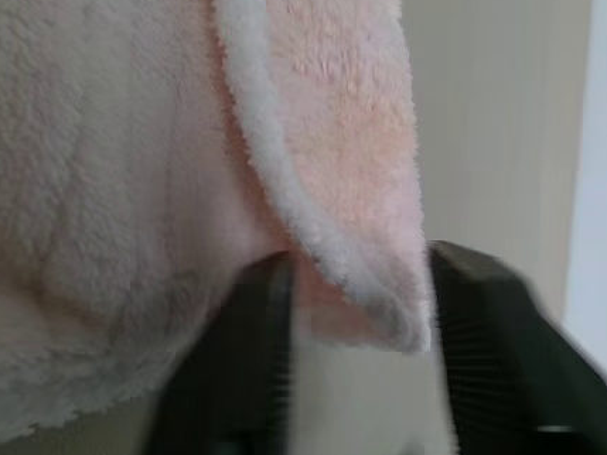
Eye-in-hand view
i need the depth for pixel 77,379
7.0 centimeters

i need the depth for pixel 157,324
8.0 centimeters

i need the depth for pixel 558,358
6.7 centimeters

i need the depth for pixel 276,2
9.4 centimeters

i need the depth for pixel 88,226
6.9 centimeters

